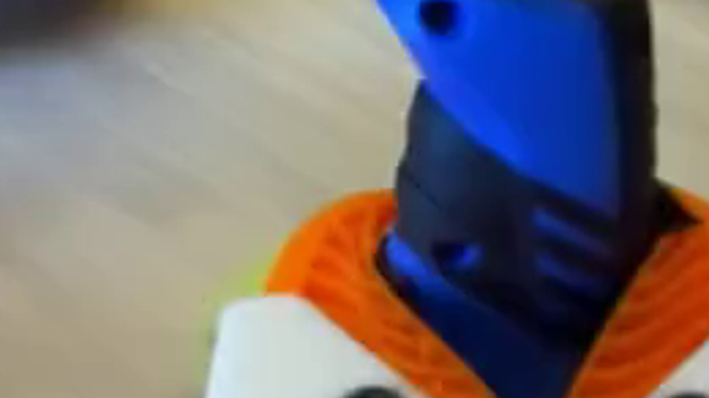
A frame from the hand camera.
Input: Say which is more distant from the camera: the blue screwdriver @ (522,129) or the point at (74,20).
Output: point at (74,20)
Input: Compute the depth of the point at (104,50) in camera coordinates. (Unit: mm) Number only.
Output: 483
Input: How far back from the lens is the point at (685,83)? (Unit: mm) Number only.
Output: 443
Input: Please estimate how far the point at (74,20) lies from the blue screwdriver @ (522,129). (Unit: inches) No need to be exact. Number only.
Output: 15
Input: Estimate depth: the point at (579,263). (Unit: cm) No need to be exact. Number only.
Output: 16
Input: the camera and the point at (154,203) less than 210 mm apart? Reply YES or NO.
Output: NO
